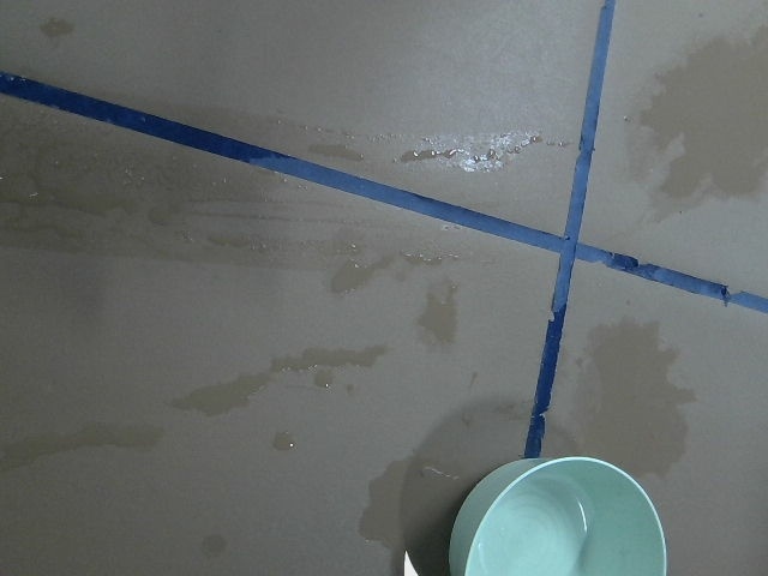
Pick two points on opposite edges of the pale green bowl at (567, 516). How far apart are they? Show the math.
Real size ≈ 10.6 cm
Edges: (457, 516), (657, 516)
Size in the image = 657 − 457 = 200 px
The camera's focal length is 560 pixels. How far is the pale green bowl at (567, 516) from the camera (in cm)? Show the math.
Distance from the camera = focal length × real size / size in the image = 560 × 10.6 / 200 = 29.7 cm
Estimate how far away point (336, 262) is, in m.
0.298
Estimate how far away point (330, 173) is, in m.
0.298
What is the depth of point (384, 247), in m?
0.306
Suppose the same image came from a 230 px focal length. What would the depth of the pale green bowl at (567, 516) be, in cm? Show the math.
Distance from the camera = focal length × real size / size in the image = 230 × 10.6 / 200 = 12.2 cm
